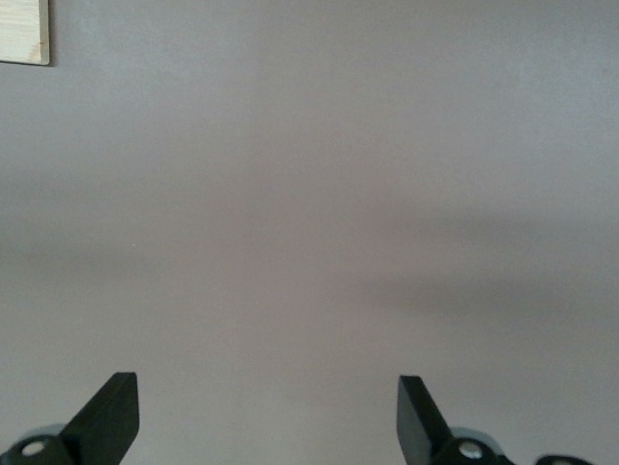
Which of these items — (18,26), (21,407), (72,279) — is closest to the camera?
(18,26)

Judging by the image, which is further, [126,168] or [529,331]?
[529,331]

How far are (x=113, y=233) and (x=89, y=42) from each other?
0.222m

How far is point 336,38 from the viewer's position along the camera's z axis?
1.578ft

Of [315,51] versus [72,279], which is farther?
[72,279]

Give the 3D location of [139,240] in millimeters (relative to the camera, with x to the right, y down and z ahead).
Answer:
(-210, 10, 543)

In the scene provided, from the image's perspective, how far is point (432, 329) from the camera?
56.7 cm

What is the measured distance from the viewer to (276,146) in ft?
1.679

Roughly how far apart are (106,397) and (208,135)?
0.418m

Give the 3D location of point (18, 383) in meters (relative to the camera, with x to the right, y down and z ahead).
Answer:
(-0.397, 0.206, 0.596)

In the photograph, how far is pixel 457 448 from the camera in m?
0.108

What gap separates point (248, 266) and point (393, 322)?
7.75 inches

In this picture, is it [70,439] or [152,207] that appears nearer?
[70,439]

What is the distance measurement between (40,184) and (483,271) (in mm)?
552

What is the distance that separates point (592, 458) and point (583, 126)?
0.451 metres

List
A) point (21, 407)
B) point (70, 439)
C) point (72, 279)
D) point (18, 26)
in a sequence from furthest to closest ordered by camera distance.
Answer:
point (21, 407) → point (72, 279) → point (18, 26) → point (70, 439)

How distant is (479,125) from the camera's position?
503 millimetres

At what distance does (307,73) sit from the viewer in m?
0.491

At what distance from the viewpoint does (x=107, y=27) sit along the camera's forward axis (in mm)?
481

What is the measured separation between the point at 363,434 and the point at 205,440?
220 mm

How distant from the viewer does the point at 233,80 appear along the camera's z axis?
494mm

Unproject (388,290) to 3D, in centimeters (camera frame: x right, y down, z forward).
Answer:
(9.9, 7.2, 55.5)

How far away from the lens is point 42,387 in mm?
597
